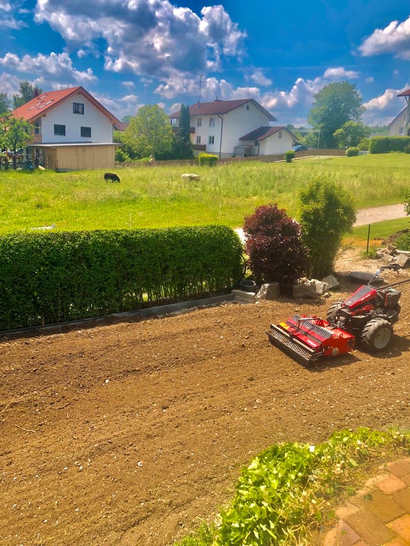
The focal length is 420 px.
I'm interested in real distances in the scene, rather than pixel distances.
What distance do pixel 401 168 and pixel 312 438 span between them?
38190 millimetres

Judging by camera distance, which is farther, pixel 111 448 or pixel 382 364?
pixel 382 364

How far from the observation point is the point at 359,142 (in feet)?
224

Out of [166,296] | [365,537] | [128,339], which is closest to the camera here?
[365,537]

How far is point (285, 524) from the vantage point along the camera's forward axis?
326cm

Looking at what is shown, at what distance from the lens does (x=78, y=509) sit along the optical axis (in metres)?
3.78

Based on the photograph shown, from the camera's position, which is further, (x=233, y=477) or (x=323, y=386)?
(x=323, y=386)

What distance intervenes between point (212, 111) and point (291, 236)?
5852 centimetres

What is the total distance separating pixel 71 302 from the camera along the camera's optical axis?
752 centimetres

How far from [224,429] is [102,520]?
1.62m

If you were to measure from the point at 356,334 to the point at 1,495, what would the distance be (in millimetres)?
5429

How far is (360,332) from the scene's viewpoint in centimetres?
688

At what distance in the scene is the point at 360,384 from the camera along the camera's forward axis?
5789mm

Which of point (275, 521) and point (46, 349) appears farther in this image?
point (46, 349)

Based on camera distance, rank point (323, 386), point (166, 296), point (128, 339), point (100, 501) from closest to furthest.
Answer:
point (100, 501) < point (323, 386) < point (128, 339) < point (166, 296)

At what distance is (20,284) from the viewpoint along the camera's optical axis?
22.8 ft

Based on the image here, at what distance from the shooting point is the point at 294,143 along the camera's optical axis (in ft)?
224

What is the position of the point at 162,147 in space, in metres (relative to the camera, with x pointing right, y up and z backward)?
(-5.79, 17.20, -57.41)

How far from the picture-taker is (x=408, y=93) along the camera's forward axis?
57031 mm

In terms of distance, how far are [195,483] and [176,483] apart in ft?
0.61

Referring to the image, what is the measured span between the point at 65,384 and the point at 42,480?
1.58m

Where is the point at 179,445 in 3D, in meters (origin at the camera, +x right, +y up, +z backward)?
(-0.27, -1.86, -4.54)

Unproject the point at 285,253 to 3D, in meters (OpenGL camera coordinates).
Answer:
(1.83, 0.45, -9.54)
